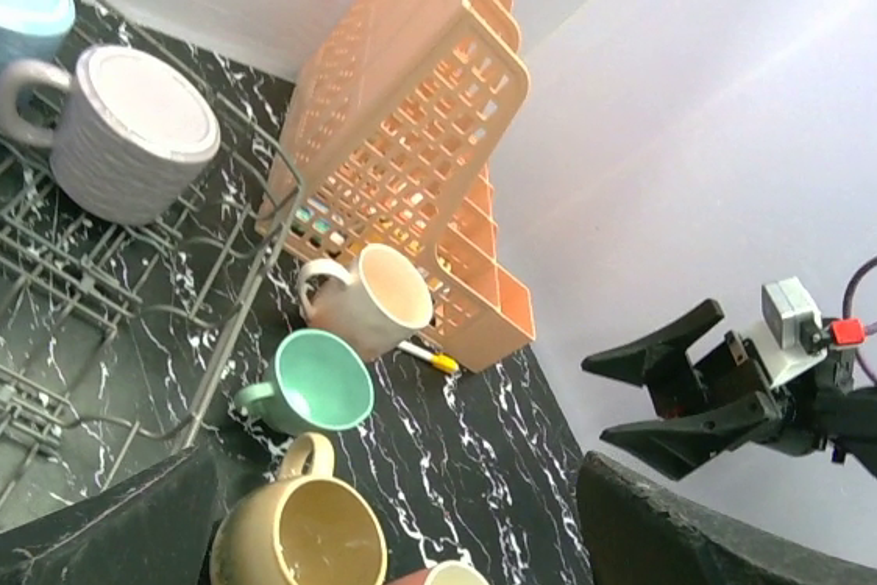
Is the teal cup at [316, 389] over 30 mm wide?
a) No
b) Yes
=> b
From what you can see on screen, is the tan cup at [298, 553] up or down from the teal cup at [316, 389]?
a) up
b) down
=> b
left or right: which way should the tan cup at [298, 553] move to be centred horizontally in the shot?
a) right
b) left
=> a
